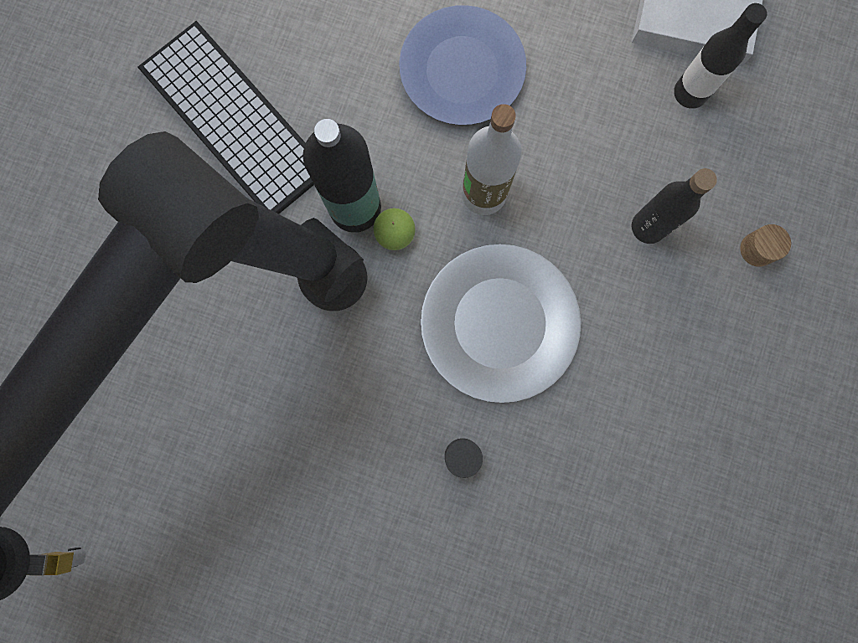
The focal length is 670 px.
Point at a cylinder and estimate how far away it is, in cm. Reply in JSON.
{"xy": [765, 245], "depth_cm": 106.3}
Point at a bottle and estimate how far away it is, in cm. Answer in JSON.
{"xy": [343, 175], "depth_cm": 87.5}
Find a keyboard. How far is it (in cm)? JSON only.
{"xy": [230, 117], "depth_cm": 113.1}
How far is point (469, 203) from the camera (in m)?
1.095
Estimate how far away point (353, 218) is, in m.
1.040
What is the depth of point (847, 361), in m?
1.088
